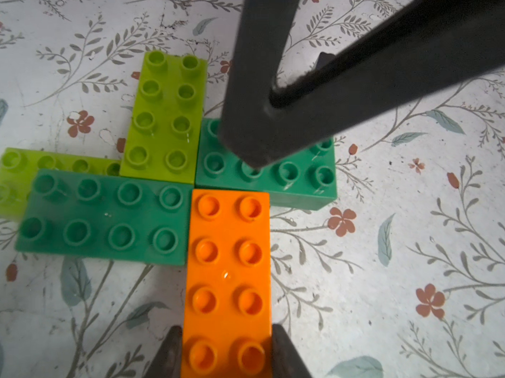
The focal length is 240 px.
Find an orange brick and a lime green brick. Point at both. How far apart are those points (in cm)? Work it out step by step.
Orange brick: at (228, 316), depth ≈ 8.4 cm
Lime green brick: at (162, 144), depth ≈ 9.9 cm
Gap across the image ≈ 6.6 cm
Depth gap = 9.9 - 8.4 = 1.5 cm
Total distance = √(gap across the image² + depth gap²) = √(6.6² + 1.5²) = 6.8 cm
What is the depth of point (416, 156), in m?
0.155
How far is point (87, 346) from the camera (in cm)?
11.1
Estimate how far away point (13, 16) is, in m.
0.159
